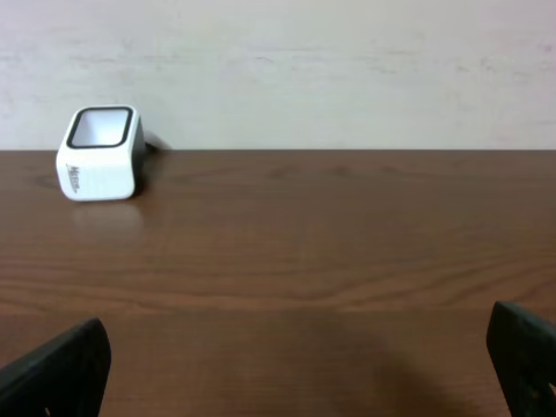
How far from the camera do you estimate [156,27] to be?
0.507 meters

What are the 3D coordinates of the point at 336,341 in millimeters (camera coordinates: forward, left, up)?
(287, -45, -102)

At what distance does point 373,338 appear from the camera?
0.287m

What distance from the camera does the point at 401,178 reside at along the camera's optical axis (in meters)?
0.514

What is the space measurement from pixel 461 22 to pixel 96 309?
22.04 inches

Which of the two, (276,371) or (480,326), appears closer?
(276,371)

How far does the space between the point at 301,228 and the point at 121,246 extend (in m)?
0.190

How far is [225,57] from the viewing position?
52.7cm

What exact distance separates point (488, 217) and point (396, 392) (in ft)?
0.892

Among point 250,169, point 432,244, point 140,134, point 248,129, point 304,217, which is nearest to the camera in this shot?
point 432,244

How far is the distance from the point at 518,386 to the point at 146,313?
286mm

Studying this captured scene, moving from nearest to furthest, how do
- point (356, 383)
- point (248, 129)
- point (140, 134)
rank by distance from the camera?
point (356, 383), point (140, 134), point (248, 129)

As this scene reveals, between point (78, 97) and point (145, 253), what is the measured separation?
316 mm

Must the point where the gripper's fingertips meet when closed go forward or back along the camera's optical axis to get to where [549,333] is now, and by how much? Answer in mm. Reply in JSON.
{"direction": "back", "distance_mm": 21}

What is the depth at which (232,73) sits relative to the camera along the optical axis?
53.8cm

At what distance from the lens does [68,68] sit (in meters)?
0.536

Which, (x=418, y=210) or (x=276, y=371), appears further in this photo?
(x=418, y=210)

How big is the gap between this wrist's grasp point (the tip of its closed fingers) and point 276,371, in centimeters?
18.9

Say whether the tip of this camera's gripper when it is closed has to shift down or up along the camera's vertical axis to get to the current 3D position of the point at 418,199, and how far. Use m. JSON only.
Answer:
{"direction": "up", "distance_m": 0.045}

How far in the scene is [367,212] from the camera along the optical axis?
0.441 metres

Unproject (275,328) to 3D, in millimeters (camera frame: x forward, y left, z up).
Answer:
(298, 2, -95)

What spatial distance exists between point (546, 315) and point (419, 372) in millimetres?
131

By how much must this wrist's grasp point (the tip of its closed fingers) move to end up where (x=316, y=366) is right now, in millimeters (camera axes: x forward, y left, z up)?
(173, -25, -78)

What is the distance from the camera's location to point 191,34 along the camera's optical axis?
1.677 ft

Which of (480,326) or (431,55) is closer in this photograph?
(480,326)

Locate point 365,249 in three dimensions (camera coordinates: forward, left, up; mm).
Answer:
(383, -90, -42)

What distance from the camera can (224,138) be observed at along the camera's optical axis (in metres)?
0.590
